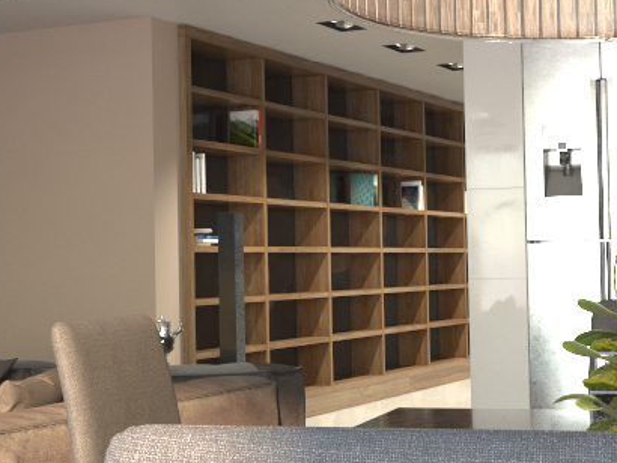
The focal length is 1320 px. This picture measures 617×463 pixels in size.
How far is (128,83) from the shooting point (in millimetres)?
7708

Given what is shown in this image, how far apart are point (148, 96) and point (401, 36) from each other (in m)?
1.76

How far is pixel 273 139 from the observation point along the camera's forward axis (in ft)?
30.8

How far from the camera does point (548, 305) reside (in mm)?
7328

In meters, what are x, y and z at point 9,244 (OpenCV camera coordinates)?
(-1.80, 0.08, 8.10)

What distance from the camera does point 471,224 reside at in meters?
7.47

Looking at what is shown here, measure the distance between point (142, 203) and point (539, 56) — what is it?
241cm

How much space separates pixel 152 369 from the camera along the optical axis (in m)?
2.46

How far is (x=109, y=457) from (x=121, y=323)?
5.56ft

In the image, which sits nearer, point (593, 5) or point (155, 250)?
point (593, 5)

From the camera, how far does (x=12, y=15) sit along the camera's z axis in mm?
7578

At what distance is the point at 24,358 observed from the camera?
803 centimetres

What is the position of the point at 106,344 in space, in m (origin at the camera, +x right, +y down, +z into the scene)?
(-0.35, 0.20, 2.32)

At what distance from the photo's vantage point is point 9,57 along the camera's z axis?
8.12 m

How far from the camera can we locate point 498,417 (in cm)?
246

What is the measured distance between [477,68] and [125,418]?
5464mm

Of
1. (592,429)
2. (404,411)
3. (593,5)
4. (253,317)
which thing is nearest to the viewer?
(592,429)

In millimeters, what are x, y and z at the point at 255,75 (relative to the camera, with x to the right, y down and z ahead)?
(-347, -1026, 8738)

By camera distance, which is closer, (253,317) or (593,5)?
(593,5)

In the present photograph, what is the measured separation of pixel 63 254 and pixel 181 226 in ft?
2.36

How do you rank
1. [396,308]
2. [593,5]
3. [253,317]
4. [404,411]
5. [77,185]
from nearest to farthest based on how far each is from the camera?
1. [593,5]
2. [404,411]
3. [77,185]
4. [253,317]
5. [396,308]

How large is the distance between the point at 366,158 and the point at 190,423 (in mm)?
6533
